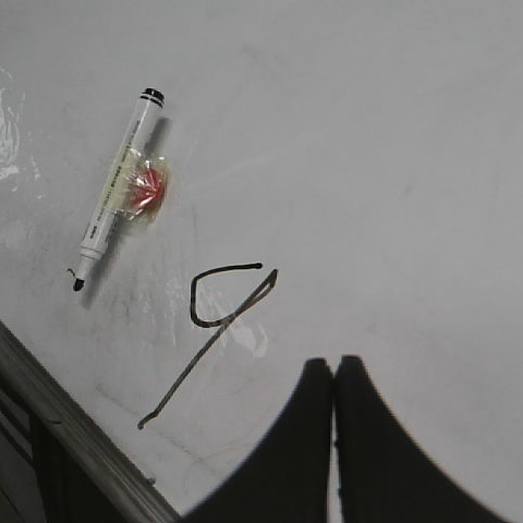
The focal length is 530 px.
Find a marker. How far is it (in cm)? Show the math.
Position in the image: (142, 124)
Edges: (76, 290), (155, 90)
Apparent span = sqrt((155 - 76)**2 + (290 - 90)**2) = 215 px
Real span ~ 14.2 cm
Depth = focal length * real span / apparent span = 530 * 14.2 / 215 = 35.0 cm
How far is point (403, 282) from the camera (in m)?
0.277
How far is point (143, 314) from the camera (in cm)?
33.2
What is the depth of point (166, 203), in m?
0.358
